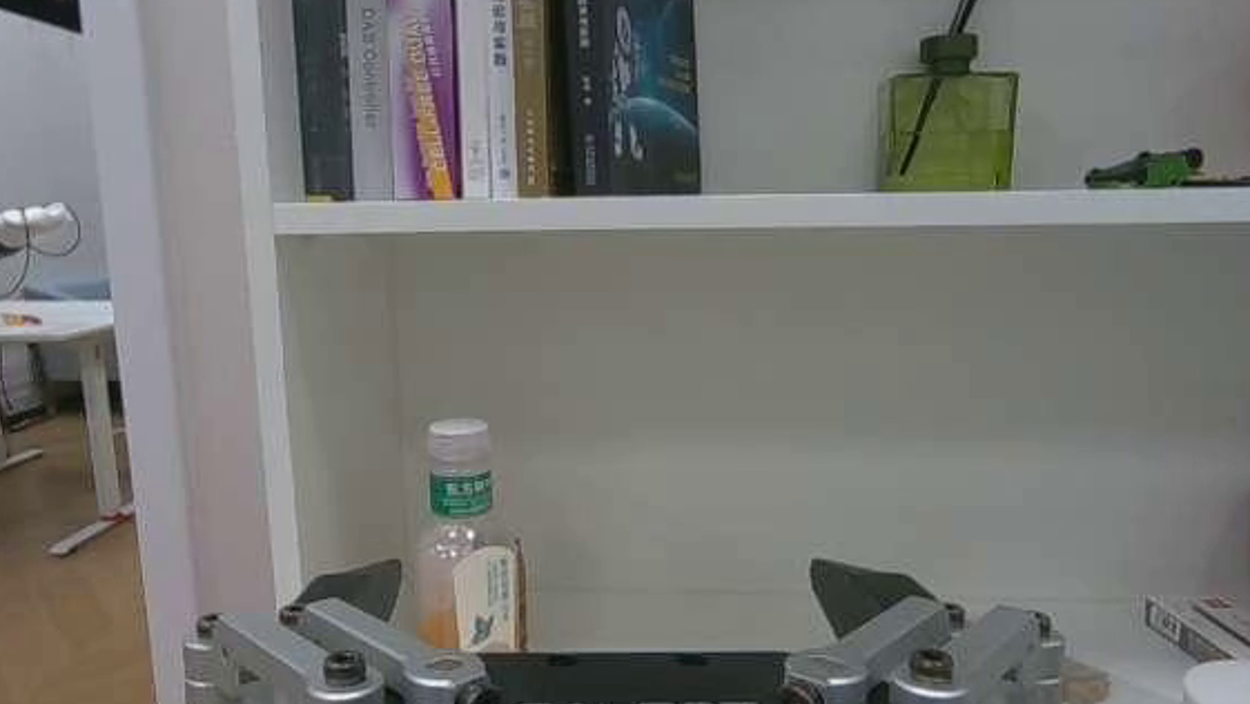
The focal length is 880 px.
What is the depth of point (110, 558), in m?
2.87
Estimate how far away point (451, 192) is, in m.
0.56
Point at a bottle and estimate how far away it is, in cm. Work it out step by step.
Position in the image: (956, 150)
Opposite edges: (887, 110), (1014, 117)
Size in pixels = sqrt((1014 - 887)^2 + (117 - 110)^2) = 127 px
Real size ≈ 9.2 cm
Depth = focal length * real size / size in pixels = 880 * 9.2 / 127 = 63.7 cm
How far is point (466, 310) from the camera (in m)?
0.75
